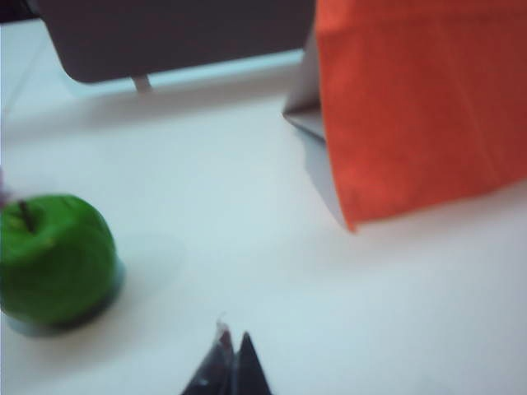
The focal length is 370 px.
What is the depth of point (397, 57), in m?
0.274
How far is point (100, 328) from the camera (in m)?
0.249
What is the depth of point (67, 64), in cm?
54.0
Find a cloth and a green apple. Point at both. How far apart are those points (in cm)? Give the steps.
Cloth: at (420, 108), depth: about 29.3 cm
Green apple: at (53, 259), depth: about 22.0 cm
Gap in the image plane: about 26.6 cm
Depth gap = 29.3 - 22.0 = 7.3 cm
Total distance = sqrt(gap in the image plane^2 + depth gap^2) = sqrt(26.6^2 + 7.3^2) = 27.6 cm
